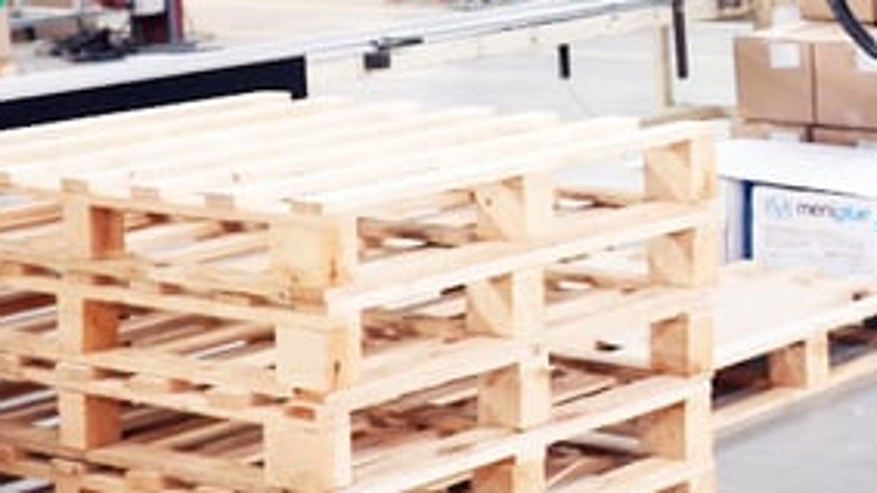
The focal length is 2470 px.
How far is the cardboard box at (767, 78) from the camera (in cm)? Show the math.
Opposite edges: (772, 28), (772, 126)
Real size: about 29.7 cm
Apparent size = 126 - 28 = 98 px
Depth = focal length * real size / apparent size = 2470 * 29.7 / 98 = 748.6 cm
